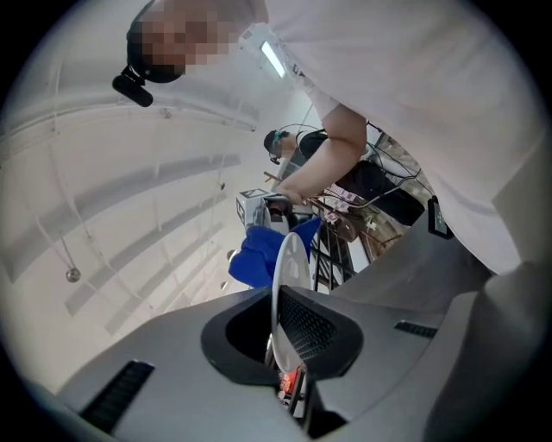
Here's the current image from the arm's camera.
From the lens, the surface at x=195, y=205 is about 3.38 meters away.
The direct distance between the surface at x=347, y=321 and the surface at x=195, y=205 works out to 4.11 meters.
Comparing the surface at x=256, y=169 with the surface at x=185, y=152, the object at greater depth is the surface at x=256, y=169.
